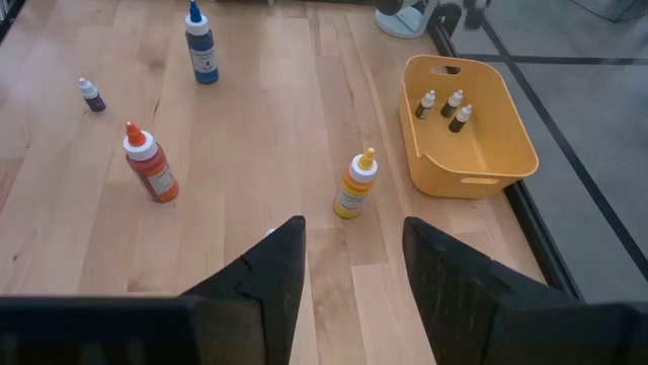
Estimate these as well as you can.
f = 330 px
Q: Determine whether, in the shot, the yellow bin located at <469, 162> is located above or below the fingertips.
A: above
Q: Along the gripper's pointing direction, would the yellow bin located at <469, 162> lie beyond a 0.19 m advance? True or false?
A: true
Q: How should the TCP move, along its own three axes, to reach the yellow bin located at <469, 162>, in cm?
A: right: 20.1 cm, down: 8.9 cm, forward: 36.1 cm
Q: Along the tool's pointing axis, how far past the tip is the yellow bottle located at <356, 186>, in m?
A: about 0.225 m
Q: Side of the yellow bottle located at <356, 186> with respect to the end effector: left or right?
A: right
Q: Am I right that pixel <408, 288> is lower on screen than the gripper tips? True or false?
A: true
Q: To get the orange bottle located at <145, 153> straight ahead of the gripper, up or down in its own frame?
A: down
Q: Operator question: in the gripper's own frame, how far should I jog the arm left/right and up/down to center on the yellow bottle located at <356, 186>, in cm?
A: right: 2.4 cm, down: 7.2 cm
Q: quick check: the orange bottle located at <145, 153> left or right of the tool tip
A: left
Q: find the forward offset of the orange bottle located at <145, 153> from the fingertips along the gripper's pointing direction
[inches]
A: about 8.1 in
